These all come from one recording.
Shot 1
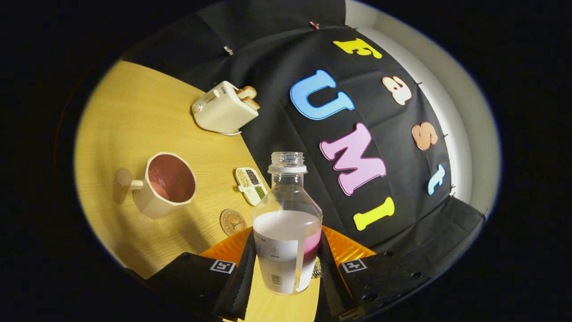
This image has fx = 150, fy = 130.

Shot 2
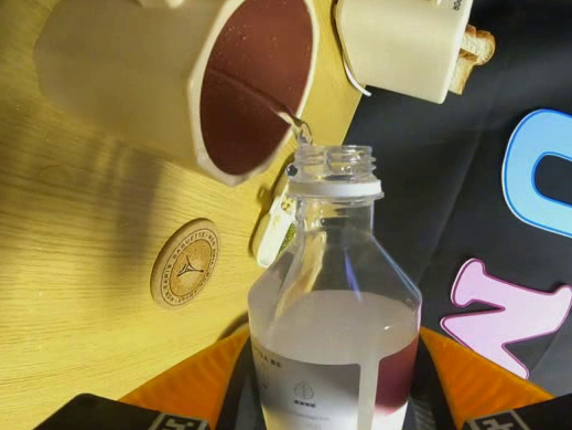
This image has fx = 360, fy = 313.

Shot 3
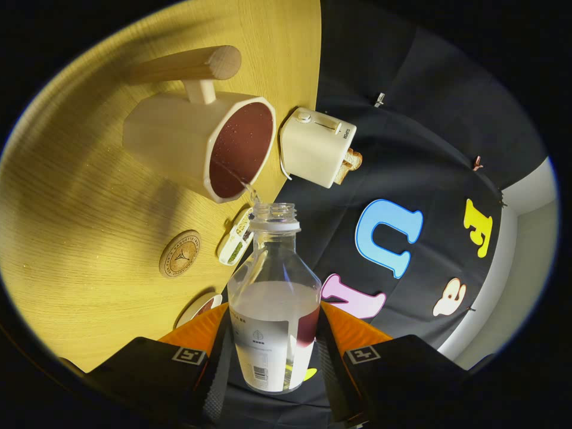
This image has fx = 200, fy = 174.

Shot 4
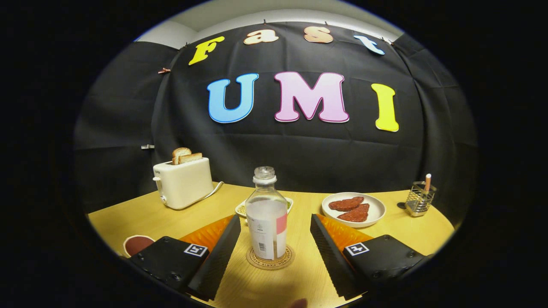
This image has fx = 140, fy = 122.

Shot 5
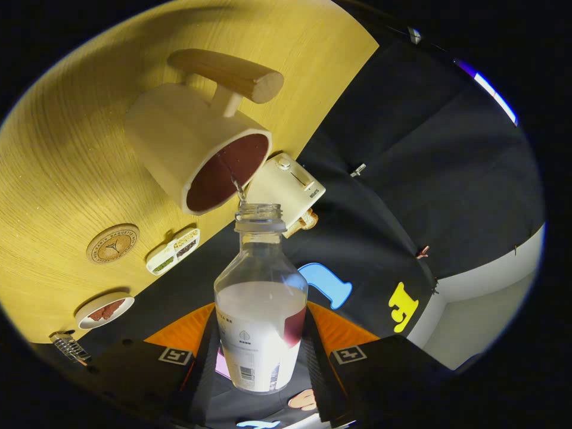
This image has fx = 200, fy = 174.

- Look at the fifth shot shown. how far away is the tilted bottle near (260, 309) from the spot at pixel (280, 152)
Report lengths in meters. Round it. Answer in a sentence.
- The distance separating the spot at pixel (280, 152) and the tilted bottle near (260, 309) is roughly 0.49 m.
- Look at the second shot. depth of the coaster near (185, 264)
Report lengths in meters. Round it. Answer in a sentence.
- From the look of it, the coaster near (185, 264) is 0.28 m from the camera.
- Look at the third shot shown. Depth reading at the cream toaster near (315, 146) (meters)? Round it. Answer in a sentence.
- From where the picture was taken, the cream toaster near (315, 146) is about 0.41 m away.
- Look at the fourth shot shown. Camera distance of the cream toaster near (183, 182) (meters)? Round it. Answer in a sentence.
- The range from the camera to the cream toaster near (183, 182) is 0.37 m.
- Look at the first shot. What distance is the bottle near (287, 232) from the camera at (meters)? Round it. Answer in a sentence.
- The distance from the camera to the bottle near (287, 232) is 0.09 m.
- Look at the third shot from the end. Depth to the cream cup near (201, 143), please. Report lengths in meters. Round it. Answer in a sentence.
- The picture puts the cream cup near (201, 143) at a depth of 0.07 m.
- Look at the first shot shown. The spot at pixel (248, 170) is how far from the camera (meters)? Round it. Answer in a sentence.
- In camera coordinates, the spot at pixel (248, 170) has a depth of 0.49 m.
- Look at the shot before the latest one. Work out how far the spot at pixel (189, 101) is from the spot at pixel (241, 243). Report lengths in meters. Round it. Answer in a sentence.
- The spot at pixel (189, 101) and the spot at pixel (241, 243) sit about 0.95 m from each other.
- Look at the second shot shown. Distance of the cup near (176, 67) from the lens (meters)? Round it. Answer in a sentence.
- From the lens, the cup near (176, 67) is about 0.07 m away.
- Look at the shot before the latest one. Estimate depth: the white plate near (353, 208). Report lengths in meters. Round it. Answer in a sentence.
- The picture puts the white plate near (353, 208) at a depth of 0.36 m.
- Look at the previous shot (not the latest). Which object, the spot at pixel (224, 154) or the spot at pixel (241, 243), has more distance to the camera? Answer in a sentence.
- Of the pair the spot at pixel (224, 154) and the spot at pixel (241, 243), the one farther out is the spot at pixel (224, 154).
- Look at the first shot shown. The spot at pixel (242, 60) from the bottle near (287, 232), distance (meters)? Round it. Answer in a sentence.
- In the real scene, the spot at pixel (242, 60) and the bottle near (287, 232) are separated by 1.17 m, point to point.
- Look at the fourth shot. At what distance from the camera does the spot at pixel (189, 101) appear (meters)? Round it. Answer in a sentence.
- The spot at pixel (189, 101) has a depth from the camera of 0.72 m.
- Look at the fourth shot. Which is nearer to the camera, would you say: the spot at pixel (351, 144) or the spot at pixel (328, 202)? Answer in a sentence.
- Comparing how far the spot at pixel (351, 144) and the spot at pixel (328, 202) are from the camera, the nearer is the spot at pixel (328, 202).
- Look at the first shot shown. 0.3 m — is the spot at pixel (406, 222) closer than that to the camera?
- No.
